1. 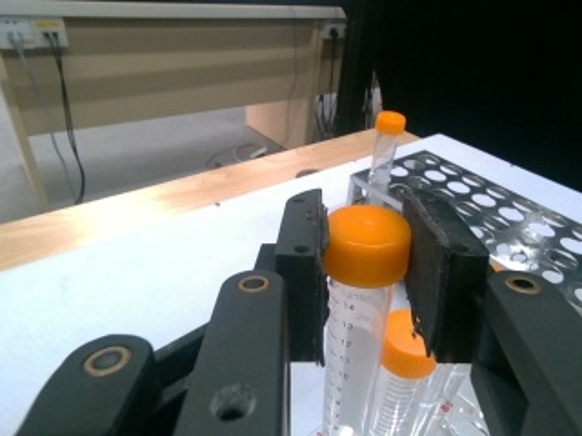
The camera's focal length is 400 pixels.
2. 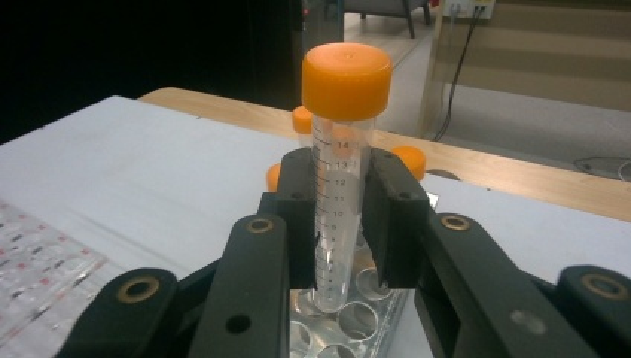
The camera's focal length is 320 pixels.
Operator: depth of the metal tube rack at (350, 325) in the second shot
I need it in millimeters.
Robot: It's roughly 154 mm from the lens.
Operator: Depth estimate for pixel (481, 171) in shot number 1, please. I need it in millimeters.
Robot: About 507 mm from the camera.
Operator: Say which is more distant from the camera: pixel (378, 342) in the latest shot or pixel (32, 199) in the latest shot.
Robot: Probably pixel (32, 199) in the latest shot.
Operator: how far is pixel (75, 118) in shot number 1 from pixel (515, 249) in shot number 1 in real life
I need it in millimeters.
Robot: About 1476 mm.
